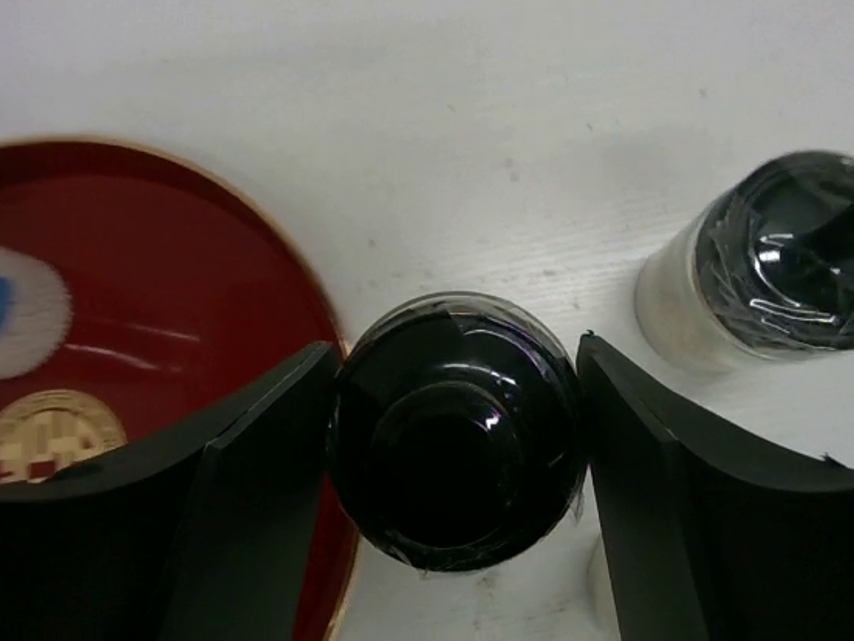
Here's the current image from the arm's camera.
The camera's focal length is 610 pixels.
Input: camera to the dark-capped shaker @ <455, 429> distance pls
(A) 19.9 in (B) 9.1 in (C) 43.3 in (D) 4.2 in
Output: (D) 4.2 in
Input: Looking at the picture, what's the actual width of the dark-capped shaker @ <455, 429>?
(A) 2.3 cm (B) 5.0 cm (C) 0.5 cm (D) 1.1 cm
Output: (B) 5.0 cm
